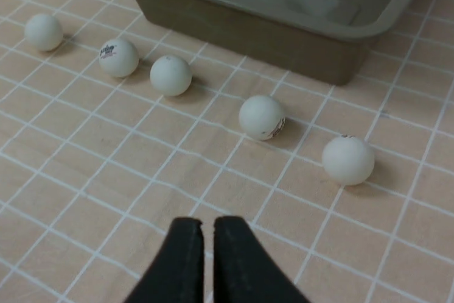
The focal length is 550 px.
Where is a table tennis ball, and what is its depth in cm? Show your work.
Position in the image: (349, 155)
Endpoints: (322, 160), (374, 160)
Span in pixels = 374 − 322 = 52 px
Physical span ≈ 3.9 cm
Distance = focal length × physical span ÷ span in pixels = 550 × 3.9 ÷ 52 = 41.2 cm
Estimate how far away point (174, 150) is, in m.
0.490
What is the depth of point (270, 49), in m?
0.530
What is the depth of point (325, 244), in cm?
41.3
